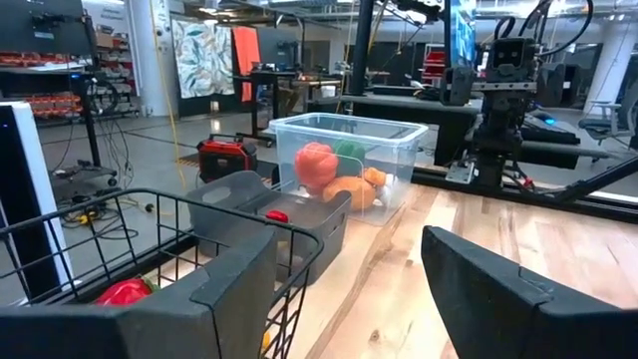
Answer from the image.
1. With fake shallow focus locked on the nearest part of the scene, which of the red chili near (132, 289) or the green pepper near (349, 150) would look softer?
the green pepper
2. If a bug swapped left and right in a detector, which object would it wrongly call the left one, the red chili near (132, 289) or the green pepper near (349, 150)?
the green pepper
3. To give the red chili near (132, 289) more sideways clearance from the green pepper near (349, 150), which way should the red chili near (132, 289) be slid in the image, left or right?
left
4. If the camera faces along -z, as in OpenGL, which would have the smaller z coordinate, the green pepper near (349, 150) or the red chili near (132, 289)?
the green pepper
